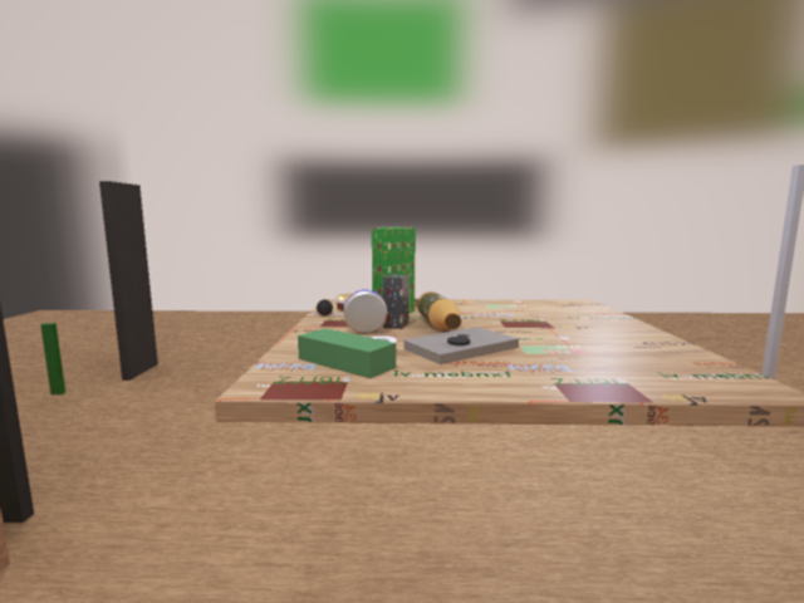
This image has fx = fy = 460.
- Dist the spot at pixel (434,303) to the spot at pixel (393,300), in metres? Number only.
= 0.08
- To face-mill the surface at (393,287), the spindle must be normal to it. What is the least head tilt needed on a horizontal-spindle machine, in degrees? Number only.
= 0
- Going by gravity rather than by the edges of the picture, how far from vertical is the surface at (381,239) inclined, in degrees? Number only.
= 0
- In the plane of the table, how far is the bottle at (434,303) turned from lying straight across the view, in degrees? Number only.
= 79
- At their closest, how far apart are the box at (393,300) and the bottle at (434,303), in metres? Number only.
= 0.03
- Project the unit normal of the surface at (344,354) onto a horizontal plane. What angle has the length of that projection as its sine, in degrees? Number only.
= 90
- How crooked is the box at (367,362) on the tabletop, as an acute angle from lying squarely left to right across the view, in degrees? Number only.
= 37
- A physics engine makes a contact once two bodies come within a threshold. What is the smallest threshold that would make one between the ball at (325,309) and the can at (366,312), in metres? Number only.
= 0.14
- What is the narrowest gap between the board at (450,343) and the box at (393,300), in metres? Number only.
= 0.12
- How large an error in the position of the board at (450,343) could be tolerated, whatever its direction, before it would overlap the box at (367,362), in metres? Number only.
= 0.07
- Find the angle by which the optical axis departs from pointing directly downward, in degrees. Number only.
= 80
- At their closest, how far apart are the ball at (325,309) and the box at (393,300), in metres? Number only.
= 0.15
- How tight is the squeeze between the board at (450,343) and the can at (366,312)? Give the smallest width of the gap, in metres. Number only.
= 0.11
